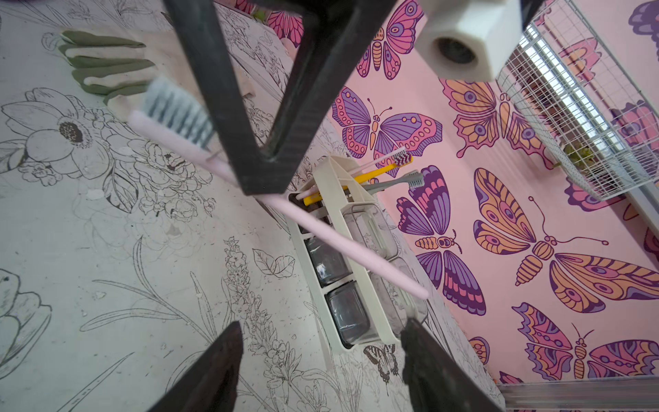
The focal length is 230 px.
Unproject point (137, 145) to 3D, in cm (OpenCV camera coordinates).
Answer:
(-21.1, -6.0, 26.3)

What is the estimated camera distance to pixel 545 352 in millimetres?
544

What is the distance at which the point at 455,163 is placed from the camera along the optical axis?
1.792 ft

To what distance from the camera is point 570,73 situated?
38.9 cm

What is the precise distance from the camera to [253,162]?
0.250 feet

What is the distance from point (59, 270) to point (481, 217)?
683mm

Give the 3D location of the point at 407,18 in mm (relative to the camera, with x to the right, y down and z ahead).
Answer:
(192, -387, 525)

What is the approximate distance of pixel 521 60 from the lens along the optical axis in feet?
1.388

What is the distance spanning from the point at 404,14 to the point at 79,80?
0.594 metres

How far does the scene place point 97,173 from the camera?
0.738 ft

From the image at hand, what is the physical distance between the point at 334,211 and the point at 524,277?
527mm

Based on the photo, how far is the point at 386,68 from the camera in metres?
0.573

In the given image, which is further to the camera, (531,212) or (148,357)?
(531,212)

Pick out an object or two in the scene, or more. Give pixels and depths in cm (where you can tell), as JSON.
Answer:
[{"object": "pink toothbrush", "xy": [321, 229]}, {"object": "toothbrush holder", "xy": [335, 186], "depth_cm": 29.7}, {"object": "bristles", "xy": [174, 110]}]

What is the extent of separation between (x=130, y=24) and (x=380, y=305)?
0.493 m

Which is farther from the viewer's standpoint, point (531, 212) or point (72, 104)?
point (531, 212)

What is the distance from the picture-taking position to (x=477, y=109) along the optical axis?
19.71 inches

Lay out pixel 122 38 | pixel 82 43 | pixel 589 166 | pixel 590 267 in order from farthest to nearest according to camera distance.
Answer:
pixel 590 267 > pixel 589 166 > pixel 122 38 > pixel 82 43
